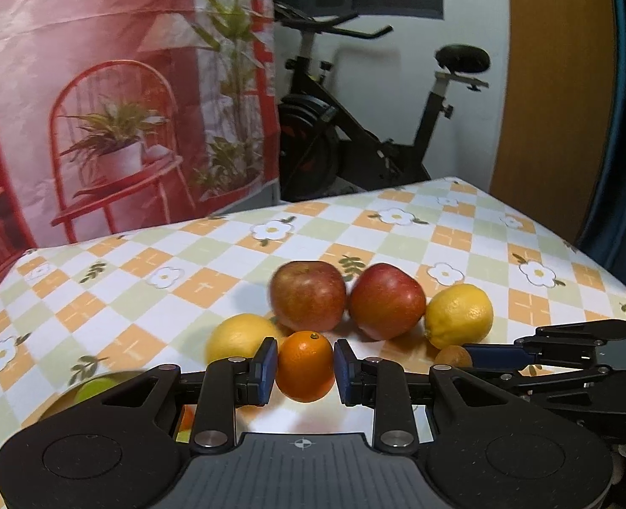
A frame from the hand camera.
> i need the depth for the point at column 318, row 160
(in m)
1.364 m.
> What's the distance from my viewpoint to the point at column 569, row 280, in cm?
31.4 cm.
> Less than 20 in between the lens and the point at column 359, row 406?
Yes.
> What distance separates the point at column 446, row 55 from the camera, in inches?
32.1 in.
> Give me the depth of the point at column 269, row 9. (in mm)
964 mm.
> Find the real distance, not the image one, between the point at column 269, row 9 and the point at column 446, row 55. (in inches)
27.5 in.
